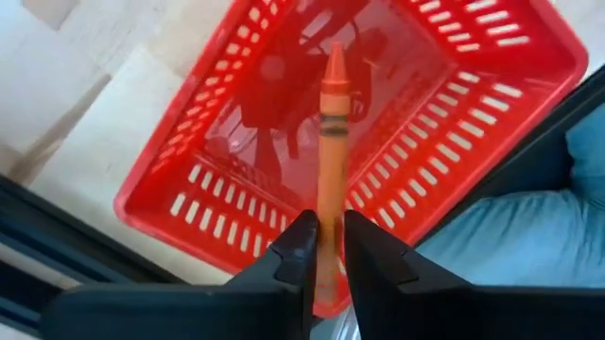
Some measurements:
what is distance of the red basket at 189,204 to the camera Depth: 5.6 inches.
Left or right: where is the red basket at 189,204 relative to the jaws? Left, judging by the image.
